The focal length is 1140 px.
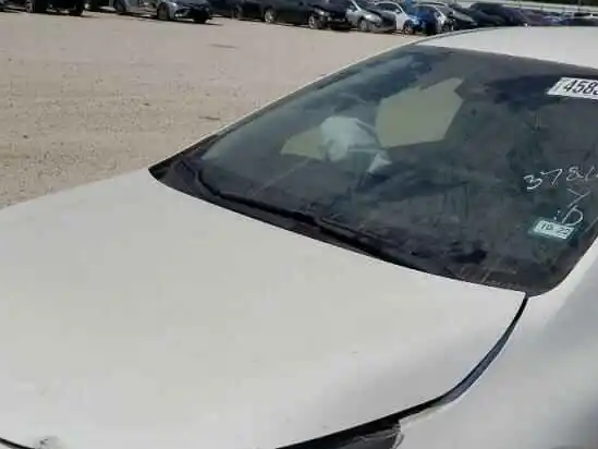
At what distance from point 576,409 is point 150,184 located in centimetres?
165

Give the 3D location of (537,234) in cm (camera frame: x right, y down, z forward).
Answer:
(61, 3, 289)

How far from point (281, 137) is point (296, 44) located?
28443mm

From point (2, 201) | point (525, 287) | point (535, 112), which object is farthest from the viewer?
point (2, 201)

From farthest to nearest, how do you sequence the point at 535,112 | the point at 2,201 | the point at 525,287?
the point at 2,201 → the point at 535,112 → the point at 525,287

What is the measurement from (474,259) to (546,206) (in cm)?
29

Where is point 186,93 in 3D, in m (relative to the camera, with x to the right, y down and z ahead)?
(-1.52, -1.78, 15.96)

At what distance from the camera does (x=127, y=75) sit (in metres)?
17.9

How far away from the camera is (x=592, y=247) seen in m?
2.80

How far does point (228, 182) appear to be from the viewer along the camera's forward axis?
139 inches

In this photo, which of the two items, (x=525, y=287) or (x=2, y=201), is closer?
(x=525, y=287)

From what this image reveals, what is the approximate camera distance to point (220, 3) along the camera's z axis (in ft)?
156

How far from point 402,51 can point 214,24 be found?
3625cm

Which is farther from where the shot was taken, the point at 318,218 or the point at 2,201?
the point at 2,201

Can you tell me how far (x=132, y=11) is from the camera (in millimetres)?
39705

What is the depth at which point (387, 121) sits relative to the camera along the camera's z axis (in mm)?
3655

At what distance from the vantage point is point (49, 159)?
981cm

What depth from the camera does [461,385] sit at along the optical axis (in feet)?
7.93

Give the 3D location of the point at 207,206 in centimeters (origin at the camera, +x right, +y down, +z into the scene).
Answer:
(-26, -5, 335)

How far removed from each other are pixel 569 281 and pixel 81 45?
22021 millimetres

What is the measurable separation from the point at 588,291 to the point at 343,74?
5.45 ft

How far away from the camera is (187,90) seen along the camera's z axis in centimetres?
1626
